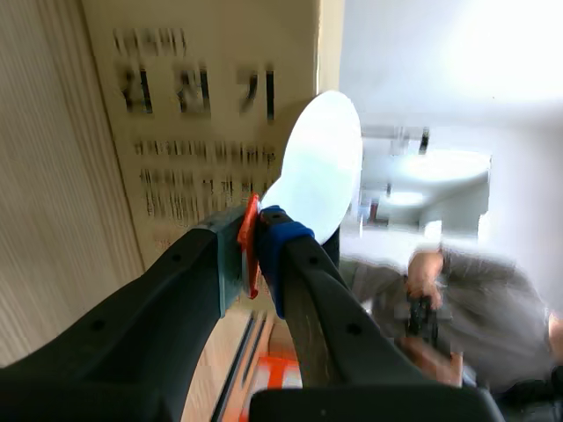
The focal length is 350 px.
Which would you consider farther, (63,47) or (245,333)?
(245,333)

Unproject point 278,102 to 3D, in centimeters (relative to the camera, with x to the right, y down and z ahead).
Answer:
(-0.3, -4.4, 14.1)

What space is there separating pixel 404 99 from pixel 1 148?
7.593 ft

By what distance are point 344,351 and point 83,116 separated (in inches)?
5.97

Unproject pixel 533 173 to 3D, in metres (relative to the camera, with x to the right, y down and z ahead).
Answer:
(1.677, -0.241, 2.302)

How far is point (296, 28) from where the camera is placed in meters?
0.13

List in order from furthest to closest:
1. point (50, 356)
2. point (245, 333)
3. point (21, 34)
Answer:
point (245, 333)
point (21, 34)
point (50, 356)

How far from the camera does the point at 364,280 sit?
1032 millimetres

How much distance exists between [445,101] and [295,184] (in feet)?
7.54

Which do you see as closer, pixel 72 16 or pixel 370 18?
pixel 72 16

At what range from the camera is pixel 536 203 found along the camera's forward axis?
7.491 feet

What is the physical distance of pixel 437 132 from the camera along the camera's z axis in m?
2.46

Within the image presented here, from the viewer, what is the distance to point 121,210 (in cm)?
18.4

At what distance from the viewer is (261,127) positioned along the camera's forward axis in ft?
0.48

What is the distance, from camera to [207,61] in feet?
0.46

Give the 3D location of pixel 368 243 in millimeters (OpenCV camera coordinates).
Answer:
(593, 253, 2498)

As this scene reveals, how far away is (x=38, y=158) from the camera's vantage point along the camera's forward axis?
13.2cm

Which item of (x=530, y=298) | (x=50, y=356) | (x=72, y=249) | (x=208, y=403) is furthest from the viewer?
(x=530, y=298)

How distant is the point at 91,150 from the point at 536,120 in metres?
2.69

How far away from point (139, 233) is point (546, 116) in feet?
8.69

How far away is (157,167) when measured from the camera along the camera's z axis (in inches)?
6.71

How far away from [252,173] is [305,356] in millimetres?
97

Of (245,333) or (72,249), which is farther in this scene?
(245,333)
